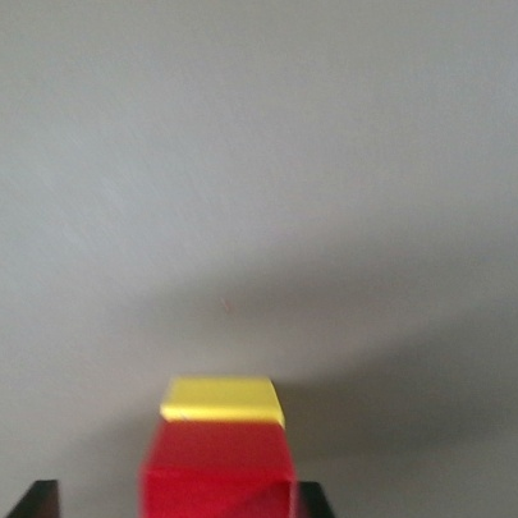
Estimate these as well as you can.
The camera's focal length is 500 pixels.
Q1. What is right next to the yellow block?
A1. A red block

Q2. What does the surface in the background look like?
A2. Plain, smooth and grey

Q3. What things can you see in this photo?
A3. A red block, a yellow block and dark gripper tips

Q4. From the hand camera, give the yellow block at x=221, y=399's vertical offset from the gripper centerline. In millimetres, please. Write numbers in words.
A4. up by sixteen millimetres

Q5. Measured only along the gripper's pointing direction, how far away from the fingertips is the yellow block at x=221, y=399, in millimetres? Write numbers in words.
A5. sixty-nine millimetres

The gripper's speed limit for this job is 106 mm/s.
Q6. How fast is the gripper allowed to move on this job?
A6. It may move at up to 106 mm/s.

